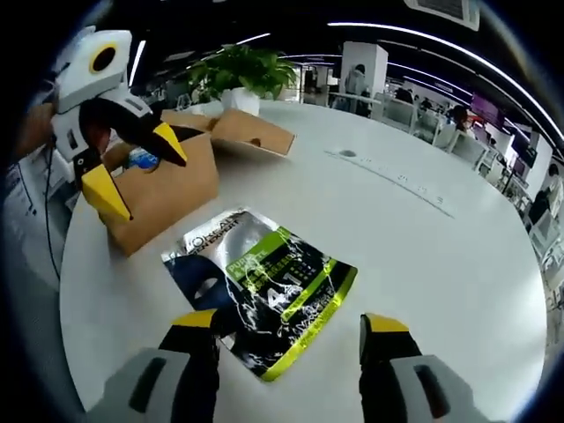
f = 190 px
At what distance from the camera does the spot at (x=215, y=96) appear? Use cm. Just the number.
52.5
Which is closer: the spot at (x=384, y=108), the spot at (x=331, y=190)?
spot at (x=331, y=190)
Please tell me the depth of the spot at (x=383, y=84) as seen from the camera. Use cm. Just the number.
367.8
